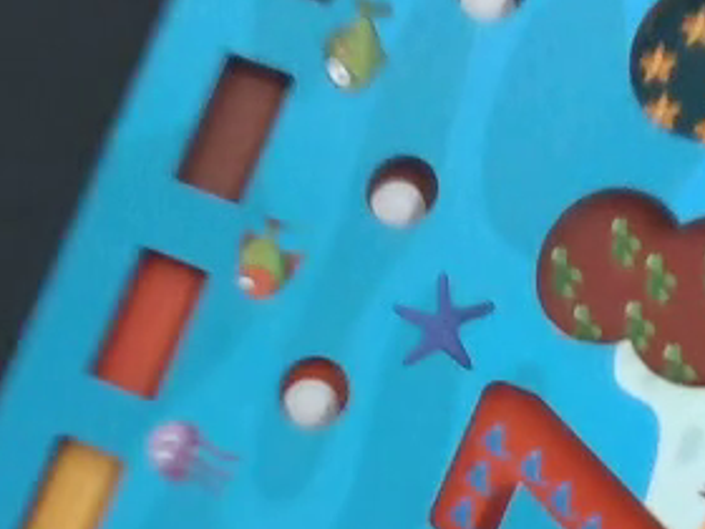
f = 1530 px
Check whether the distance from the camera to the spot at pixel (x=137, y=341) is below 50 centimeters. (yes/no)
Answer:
Yes.
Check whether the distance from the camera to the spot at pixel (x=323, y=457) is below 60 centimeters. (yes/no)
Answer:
Yes.
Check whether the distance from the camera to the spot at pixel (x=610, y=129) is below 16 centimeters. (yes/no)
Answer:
No.
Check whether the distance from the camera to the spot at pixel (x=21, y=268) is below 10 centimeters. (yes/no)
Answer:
No.
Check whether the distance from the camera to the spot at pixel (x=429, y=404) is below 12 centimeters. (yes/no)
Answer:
No.
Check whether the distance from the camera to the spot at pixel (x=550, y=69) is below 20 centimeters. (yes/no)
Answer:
No.
